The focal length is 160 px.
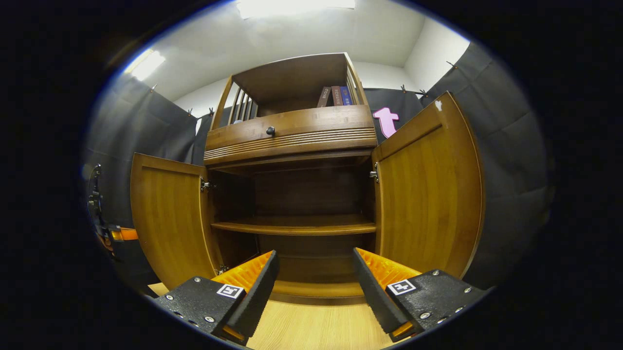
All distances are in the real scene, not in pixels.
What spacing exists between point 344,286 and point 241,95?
1202 mm

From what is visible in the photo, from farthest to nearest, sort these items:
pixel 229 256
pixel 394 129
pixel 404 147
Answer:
1. pixel 394 129
2. pixel 229 256
3. pixel 404 147

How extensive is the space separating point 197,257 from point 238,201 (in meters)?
0.351

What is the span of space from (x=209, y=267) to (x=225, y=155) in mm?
478

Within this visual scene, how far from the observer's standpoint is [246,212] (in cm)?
70.9

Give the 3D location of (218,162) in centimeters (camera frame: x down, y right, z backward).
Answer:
(-5.8, -30.2, -43.2)

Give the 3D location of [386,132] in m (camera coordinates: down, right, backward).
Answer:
(-0.341, 0.486, -0.905)

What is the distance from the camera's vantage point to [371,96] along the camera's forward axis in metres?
0.972

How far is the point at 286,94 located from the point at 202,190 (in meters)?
0.763

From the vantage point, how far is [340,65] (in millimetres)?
562

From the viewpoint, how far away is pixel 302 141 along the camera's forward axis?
0.393 m

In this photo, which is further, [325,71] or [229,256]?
[325,71]

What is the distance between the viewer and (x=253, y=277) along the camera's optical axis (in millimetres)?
91

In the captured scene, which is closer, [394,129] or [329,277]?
[329,277]

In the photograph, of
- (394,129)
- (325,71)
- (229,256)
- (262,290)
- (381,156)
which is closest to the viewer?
(262,290)

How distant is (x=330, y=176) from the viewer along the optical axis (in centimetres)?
76.4

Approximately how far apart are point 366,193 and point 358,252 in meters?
0.451

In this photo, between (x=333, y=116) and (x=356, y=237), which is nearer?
(x=333, y=116)

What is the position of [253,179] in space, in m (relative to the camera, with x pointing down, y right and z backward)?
(0.007, -0.323, -0.808)

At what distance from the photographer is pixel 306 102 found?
839mm

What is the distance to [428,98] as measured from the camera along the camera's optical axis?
2.873ft

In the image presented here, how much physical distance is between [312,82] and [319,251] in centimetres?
103.2

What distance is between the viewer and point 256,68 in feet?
1.802
